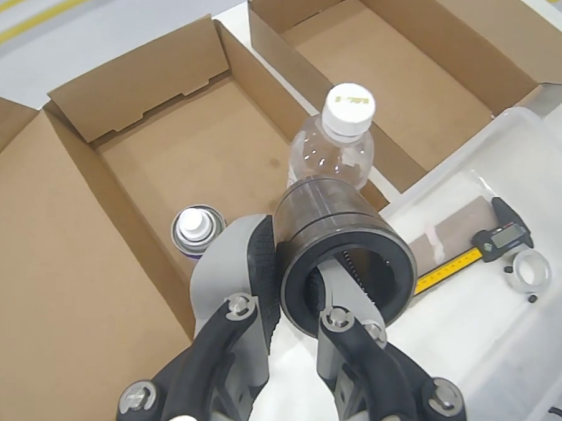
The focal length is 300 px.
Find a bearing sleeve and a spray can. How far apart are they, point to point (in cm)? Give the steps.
Bearing sleeve: pixel (332, 210), depth ≈ 12.6 cm
Spray can: pixel (198, 229), depth ≈ 22.1 cm
Offset across the image ≈ 8.6 cm
Depth offset = 22.1 - 12.6 = 9.5 cm
Distance = √(offset across the image² + depth offset²) = √(8.6² + 9.5²) = 12.8 cm
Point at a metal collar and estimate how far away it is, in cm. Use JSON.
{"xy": [531, 273], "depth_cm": 34.0}
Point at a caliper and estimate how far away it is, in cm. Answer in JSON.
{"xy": [494, 244], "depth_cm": 33.2}
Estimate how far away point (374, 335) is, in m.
0.09
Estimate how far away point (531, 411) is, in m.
0.21
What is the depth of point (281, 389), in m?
0.29
